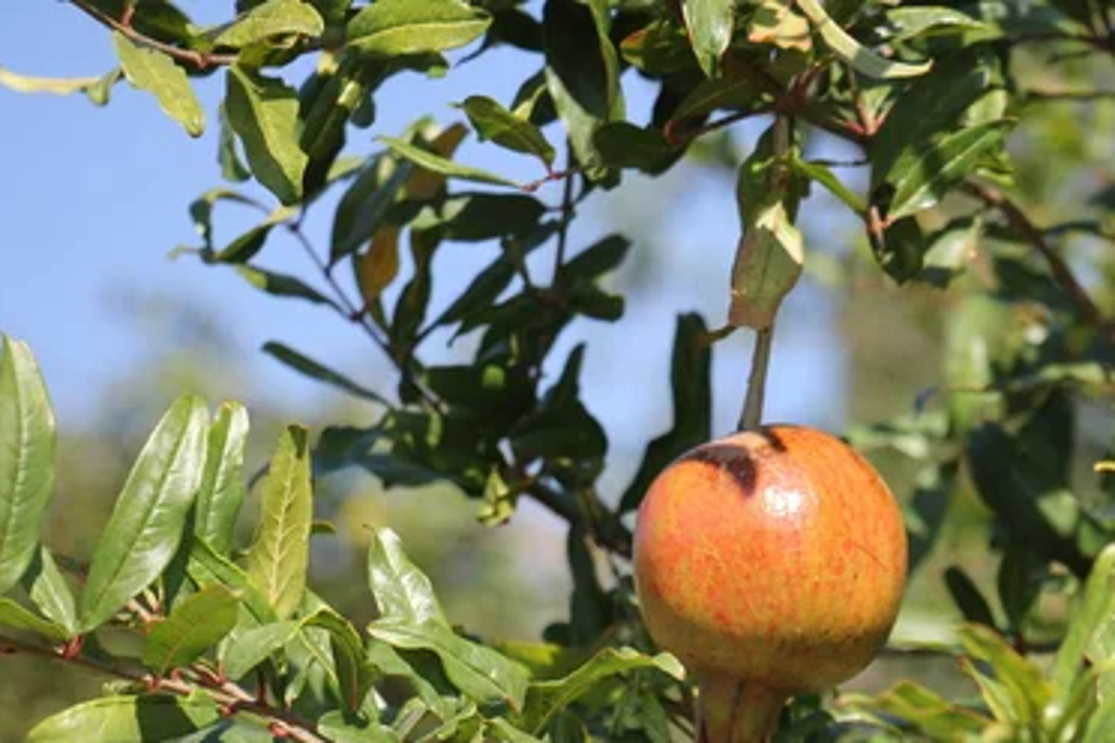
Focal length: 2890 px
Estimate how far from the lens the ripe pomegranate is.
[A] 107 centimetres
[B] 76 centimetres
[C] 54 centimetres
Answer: B
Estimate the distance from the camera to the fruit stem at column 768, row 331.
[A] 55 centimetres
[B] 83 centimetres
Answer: B
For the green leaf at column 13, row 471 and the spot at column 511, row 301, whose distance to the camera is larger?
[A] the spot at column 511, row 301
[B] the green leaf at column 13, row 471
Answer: A
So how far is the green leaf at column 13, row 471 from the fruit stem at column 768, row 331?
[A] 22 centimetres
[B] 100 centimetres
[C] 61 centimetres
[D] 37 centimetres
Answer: A
